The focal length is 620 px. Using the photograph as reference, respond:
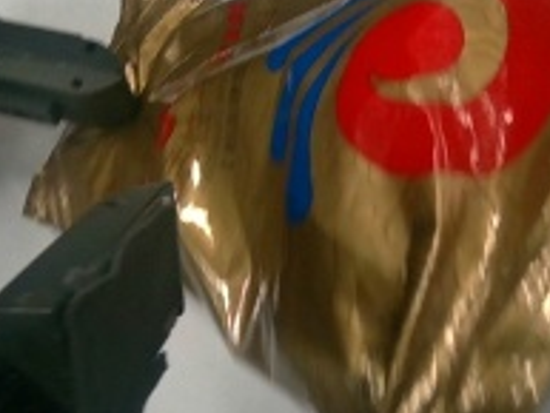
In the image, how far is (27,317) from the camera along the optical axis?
0.07m

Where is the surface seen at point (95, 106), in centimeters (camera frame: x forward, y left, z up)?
(17.6, 4.8, 2.7)

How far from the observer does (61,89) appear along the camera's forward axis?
0.566ft

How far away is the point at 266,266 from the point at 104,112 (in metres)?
0.08

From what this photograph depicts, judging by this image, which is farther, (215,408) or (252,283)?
(215,408)

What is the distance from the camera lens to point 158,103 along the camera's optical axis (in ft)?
0.56

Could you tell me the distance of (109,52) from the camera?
0.583ft

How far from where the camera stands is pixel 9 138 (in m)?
0.25

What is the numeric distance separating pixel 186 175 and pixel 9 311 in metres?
0.09

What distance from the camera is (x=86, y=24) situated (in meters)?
0.25

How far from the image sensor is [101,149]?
184mm

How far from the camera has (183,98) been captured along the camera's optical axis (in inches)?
6.34

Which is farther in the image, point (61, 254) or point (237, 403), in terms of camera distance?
point (237, 403)

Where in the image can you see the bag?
[440,84]

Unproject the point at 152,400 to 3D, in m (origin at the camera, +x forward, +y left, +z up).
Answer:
(0.175, 0.032, -0.052)

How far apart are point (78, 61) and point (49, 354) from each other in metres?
0.12

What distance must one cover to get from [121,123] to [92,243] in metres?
0.11
